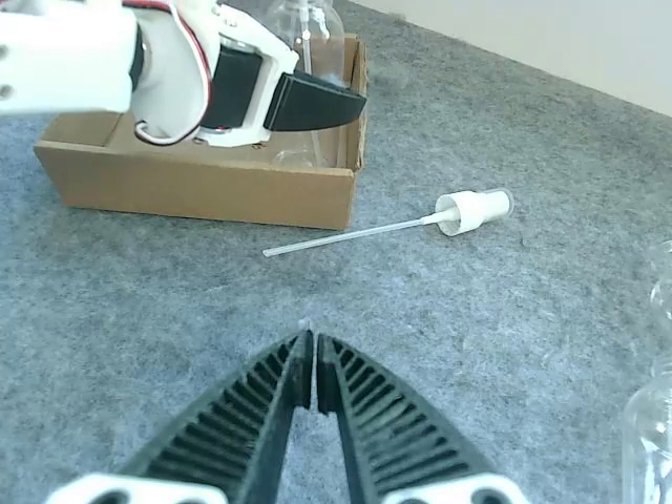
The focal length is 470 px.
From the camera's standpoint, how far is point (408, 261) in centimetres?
25.0

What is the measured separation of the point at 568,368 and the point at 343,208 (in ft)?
0.43

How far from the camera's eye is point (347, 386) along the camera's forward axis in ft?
0.34

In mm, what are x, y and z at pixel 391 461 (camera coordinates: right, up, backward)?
(7, -36, -83)

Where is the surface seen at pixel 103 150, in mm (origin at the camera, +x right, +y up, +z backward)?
(-114, 47, -221)

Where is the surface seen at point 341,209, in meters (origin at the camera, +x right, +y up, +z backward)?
(-0.003, 0.022, -0.245)

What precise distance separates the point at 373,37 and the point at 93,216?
284 mm

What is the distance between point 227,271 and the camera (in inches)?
9.20

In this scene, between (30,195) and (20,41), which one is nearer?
(20,41)

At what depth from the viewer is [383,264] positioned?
0.810 ft

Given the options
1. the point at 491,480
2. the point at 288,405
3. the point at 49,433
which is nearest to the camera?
the point at 491,480

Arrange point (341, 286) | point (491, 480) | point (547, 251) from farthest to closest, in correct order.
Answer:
point (547, 251), point (341, 286), point (491, 480)

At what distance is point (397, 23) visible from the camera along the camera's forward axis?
1.438 feet

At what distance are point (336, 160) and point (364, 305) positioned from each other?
108 millimetres

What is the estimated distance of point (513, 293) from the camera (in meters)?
0.24

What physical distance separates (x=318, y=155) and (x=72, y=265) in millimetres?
149

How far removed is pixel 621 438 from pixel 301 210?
0.580 ft

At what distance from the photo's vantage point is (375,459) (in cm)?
8.3

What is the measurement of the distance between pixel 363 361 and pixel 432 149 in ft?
0.77

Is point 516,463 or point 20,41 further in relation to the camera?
point 516,463

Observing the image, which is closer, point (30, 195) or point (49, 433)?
point (49, 433)

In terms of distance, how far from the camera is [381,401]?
0.10 m

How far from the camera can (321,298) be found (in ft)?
0.75
